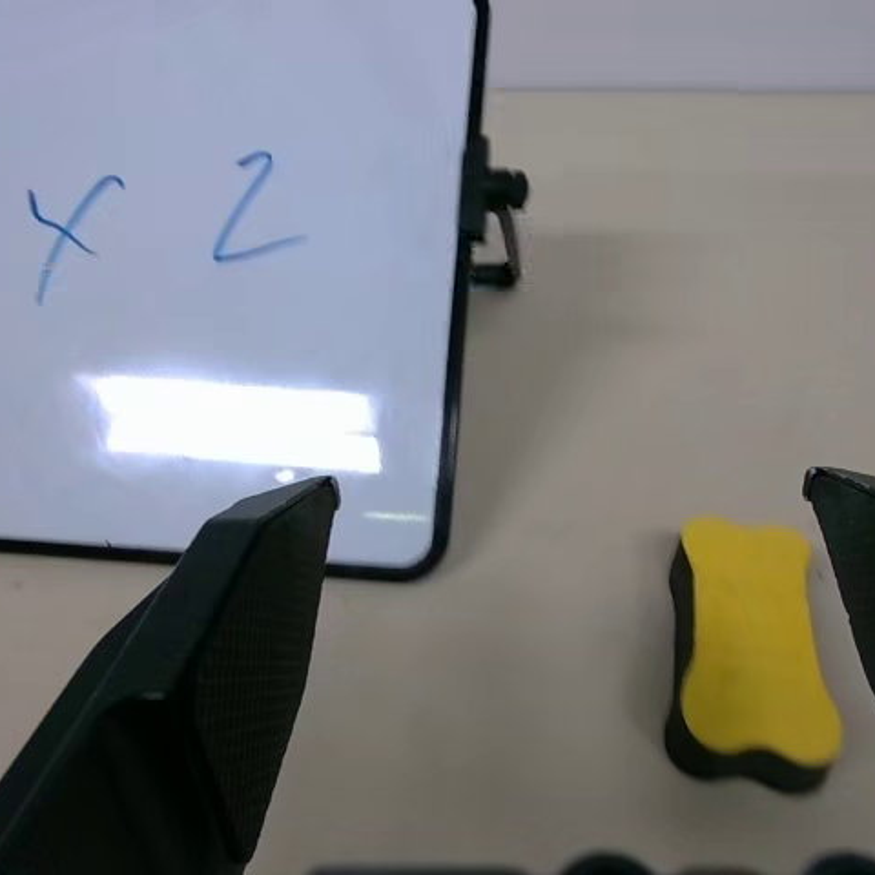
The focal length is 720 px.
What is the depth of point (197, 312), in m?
0.22
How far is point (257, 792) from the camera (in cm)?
7.4
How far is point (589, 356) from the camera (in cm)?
28.2
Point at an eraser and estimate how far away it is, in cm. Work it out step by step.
Position in the image: (753, 653)
Edges: (752, 779), (760, 528)
Span in pixels = √((760 − 752)² + (779 − 528)²) = 251 px
True span ≈ 6.7 cm
Distance from the camera = focal length × true span ÷ span in pixels = 720 × 6.7 ÷ 251 = 19.2 cm
